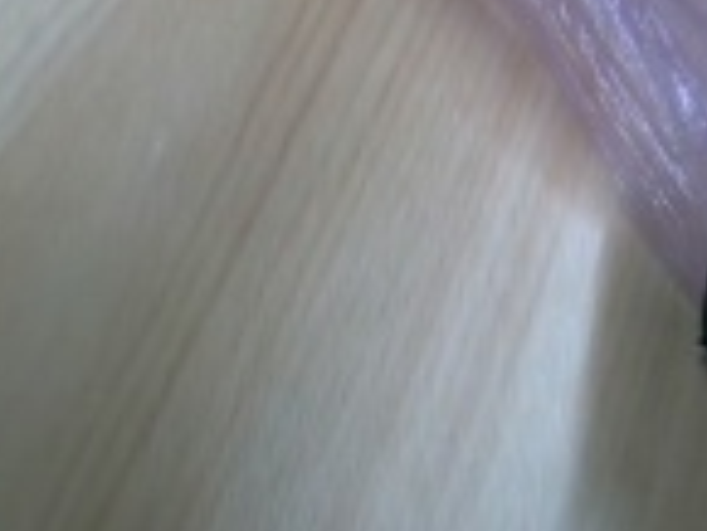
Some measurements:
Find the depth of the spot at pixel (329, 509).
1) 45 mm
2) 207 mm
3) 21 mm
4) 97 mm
4
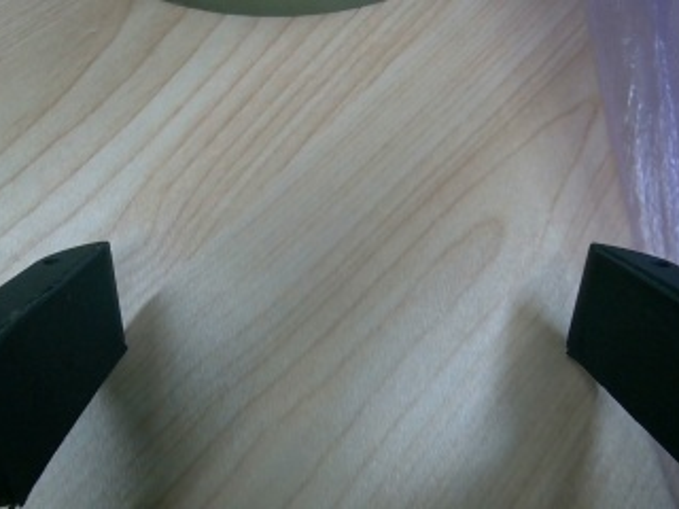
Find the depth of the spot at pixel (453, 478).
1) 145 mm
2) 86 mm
2
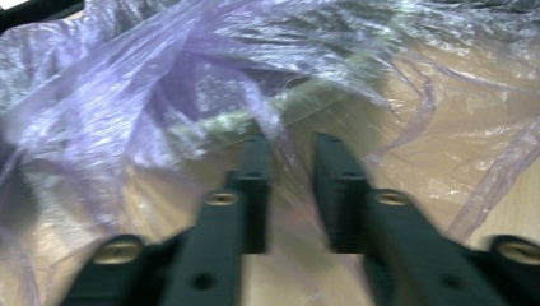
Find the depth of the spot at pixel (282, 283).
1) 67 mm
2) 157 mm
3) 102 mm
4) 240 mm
4
